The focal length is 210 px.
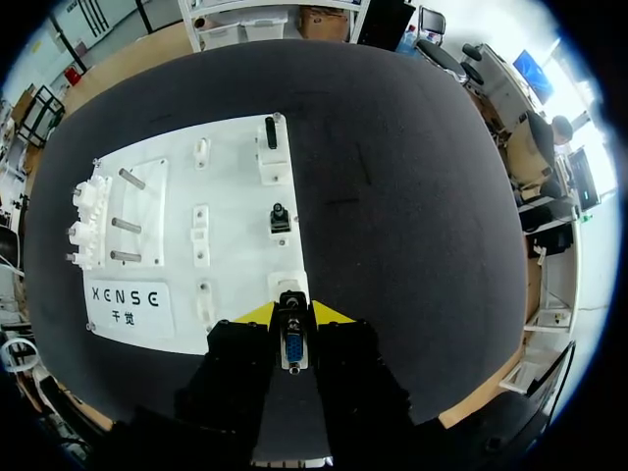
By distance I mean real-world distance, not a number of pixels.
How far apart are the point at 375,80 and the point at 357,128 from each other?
0.413 ft

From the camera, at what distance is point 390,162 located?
0.226 meters

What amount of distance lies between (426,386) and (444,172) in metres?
0.295

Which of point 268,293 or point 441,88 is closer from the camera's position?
point 268,293

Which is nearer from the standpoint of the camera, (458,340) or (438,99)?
(458,340)

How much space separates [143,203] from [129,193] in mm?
33

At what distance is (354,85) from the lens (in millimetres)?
249

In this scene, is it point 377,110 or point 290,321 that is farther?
point 377,110

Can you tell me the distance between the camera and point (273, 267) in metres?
0.184

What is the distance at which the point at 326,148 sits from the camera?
0.725 ft

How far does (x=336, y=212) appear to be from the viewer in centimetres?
20.7

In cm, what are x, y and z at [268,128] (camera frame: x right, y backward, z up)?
(-2.9, -15.7, 8.4)

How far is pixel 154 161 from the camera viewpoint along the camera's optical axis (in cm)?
18.7

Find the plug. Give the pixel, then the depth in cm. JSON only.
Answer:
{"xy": [292, 348], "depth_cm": 9.4}

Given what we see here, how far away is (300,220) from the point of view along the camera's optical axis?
0.202 m

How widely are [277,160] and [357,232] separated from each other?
0.345 feet

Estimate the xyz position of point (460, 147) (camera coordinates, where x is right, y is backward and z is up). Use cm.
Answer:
(26.2, -25.1, 13.5)

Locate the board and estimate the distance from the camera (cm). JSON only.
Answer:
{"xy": [236, 176], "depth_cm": 19.7}

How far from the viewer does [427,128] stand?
248mm
